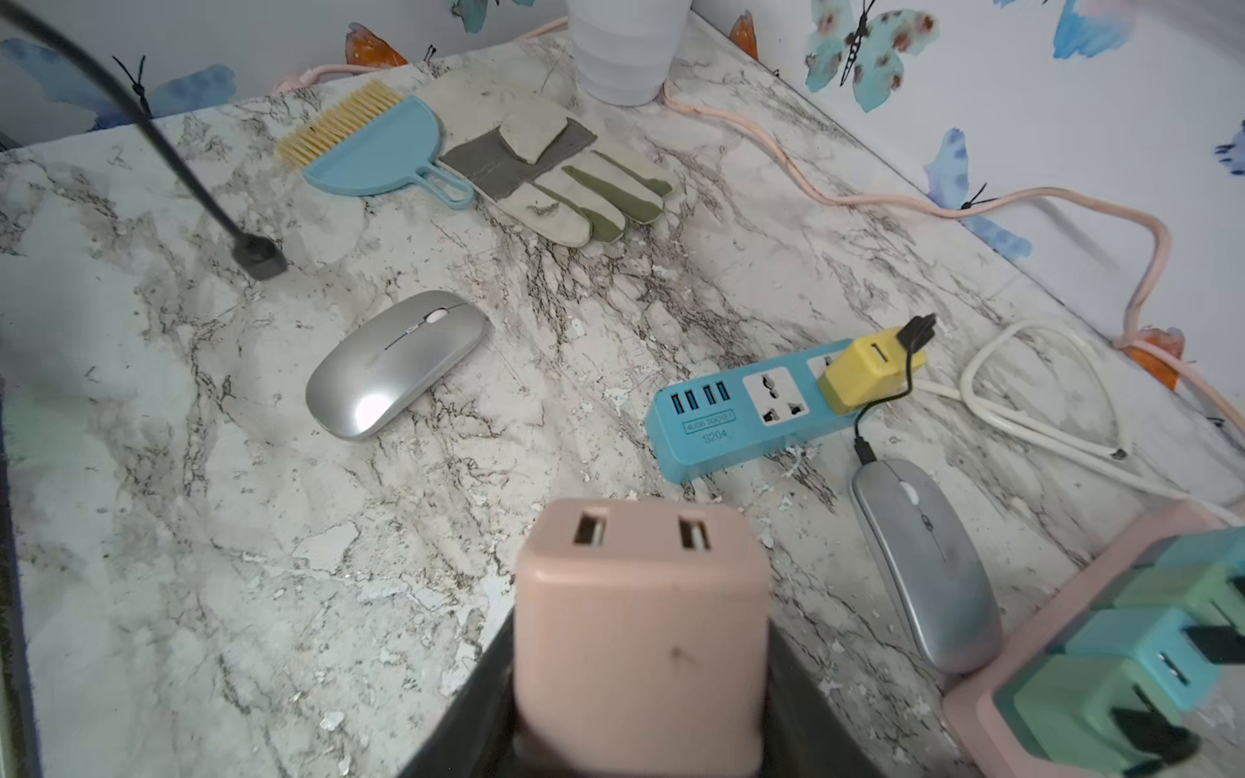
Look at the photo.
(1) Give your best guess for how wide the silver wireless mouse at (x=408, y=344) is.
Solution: 2.2 inches.
